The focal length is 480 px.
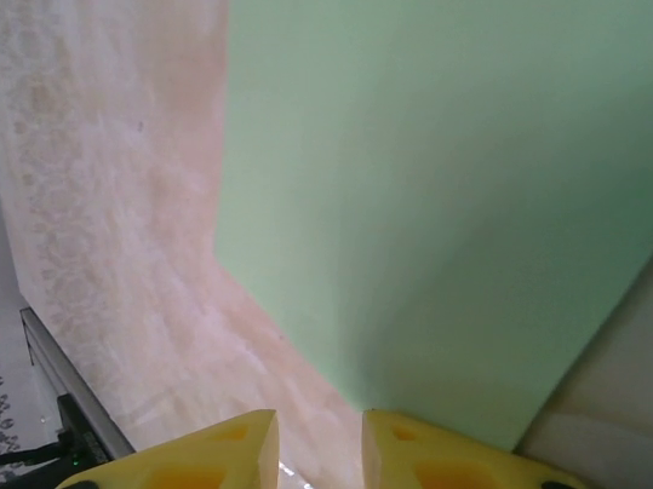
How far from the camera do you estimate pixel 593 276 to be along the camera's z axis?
60mm

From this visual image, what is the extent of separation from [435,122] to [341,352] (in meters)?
0.053

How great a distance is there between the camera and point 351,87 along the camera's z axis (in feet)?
0.278

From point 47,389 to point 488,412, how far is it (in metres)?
0.557

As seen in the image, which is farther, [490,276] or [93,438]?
[93,438]

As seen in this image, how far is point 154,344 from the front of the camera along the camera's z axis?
0.650 ft

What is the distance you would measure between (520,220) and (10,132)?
1.361 feet

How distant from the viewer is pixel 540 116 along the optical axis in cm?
6.1

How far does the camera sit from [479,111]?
68mm

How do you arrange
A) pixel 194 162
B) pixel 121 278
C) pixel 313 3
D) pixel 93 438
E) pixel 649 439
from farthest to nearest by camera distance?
pixel 93 438 > pixel 121 278 > pixel 194 162 > pixel 313 3 > pixel 649 439

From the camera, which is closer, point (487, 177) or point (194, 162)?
point (487, 177)

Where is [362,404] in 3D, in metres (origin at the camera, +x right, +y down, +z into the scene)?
(0.008, 0.034, 0.100)

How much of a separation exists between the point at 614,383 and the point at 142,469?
0.065 metres

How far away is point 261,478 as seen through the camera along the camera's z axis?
7.1 cm

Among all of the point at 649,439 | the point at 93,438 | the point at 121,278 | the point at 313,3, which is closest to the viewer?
the point at 649,439

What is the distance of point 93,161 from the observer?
8.28 inches

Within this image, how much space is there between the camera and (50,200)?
30.0cm

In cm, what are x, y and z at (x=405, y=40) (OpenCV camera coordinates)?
(1.2, -3.2, 7.4)

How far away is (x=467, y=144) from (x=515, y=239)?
15 mm

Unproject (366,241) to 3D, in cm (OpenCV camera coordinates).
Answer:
(0.7, -0.1, 9.0)

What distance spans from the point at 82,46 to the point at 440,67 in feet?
0.578

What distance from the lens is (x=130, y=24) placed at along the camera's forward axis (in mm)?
152
